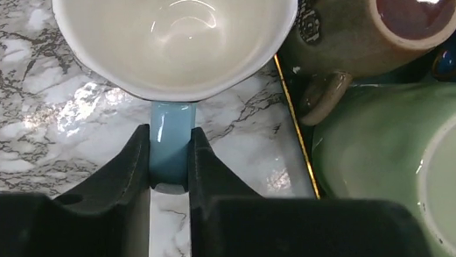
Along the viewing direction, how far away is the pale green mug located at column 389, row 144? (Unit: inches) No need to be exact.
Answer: Maybe 6in.
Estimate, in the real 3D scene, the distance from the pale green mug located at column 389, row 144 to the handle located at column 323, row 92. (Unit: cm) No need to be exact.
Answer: Approximately 5cm.
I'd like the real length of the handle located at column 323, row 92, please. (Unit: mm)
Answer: 36mm end to end.
